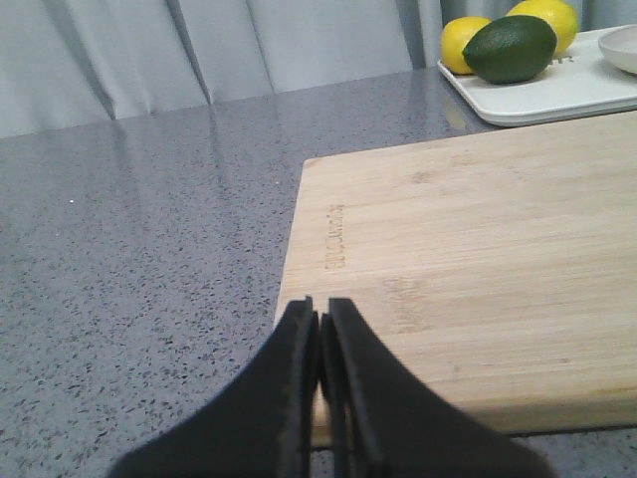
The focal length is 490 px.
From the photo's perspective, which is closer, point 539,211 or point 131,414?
point 131,414

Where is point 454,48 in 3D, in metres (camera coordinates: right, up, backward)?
(0.149, 0.188, -0.544)

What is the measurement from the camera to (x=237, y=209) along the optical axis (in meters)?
0.36

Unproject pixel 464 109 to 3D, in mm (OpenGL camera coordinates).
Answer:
(137, 103, -465)

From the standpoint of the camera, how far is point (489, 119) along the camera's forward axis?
1.335 feet

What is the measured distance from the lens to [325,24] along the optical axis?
62.2 cm

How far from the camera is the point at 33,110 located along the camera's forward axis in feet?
2.17

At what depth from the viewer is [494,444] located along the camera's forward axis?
5.8cm

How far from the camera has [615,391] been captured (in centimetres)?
15.3

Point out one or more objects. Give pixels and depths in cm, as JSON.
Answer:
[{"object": "wooden cutting board", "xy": [478, 259], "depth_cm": 22.2}, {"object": "tray", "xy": [557, 95], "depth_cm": 45.1}]

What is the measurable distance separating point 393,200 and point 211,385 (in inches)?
5.75

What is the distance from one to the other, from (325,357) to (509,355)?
3.77 inches

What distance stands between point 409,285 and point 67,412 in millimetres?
154

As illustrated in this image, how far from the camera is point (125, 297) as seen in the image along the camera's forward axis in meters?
0.28

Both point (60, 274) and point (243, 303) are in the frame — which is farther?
point (60, 274)

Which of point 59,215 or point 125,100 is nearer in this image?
point 59,215

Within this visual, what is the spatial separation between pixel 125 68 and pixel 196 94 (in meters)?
0.09

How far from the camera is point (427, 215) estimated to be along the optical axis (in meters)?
0.27
